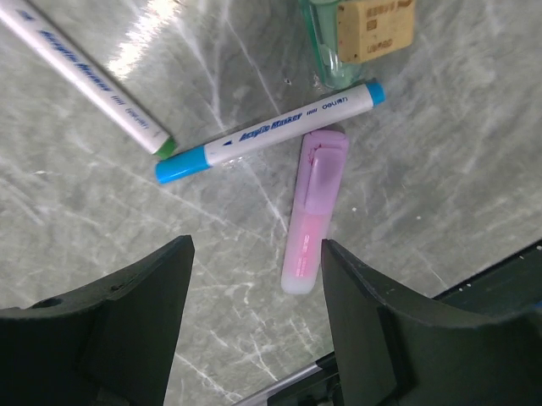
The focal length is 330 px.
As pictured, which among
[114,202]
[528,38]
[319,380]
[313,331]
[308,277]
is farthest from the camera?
[319,380]

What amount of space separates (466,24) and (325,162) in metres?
0.088

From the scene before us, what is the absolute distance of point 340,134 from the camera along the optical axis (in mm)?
170

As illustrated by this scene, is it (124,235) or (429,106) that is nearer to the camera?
(429,106)

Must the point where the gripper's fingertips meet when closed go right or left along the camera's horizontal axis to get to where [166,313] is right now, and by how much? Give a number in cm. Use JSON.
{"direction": "left", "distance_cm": 2.9}

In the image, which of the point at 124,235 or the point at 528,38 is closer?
the point at 528,38

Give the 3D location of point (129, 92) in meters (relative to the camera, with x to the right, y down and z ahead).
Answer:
(-0.068, -0.055, 0.160)

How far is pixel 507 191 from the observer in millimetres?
204

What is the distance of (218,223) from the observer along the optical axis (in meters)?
0.209

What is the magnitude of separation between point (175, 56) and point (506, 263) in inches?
10.26

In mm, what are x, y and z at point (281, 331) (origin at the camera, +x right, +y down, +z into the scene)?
(10, 108, 280)

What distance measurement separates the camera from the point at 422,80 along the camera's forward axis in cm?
16.2

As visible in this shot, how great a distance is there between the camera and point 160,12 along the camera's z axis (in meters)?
0.141

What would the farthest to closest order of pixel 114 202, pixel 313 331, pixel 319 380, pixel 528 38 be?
pixel 319 380 → pixel 313 331 → pixel 114 202 → pixel 528 38

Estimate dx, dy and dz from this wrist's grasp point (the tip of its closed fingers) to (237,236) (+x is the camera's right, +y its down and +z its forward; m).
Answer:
(-0.015, 0.003, 0.067)

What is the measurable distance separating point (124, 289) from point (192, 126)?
0.107 m

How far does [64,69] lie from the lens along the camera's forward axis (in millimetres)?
144

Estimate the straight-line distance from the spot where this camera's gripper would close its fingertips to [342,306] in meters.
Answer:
0.054

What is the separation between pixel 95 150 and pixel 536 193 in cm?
26.3

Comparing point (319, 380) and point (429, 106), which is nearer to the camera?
point (429, 106)

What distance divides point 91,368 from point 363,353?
6.2cm

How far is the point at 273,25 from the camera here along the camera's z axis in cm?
14.6

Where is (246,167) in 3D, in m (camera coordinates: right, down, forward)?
(-0.013, -0.021, 0.187)

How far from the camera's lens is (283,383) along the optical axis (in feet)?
1.094

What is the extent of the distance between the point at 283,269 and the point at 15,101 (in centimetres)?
17.7

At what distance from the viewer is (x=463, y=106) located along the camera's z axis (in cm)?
17.1

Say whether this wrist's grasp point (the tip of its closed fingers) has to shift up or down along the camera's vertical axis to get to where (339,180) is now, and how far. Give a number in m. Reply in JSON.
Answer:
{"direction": "up", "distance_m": 0.031}
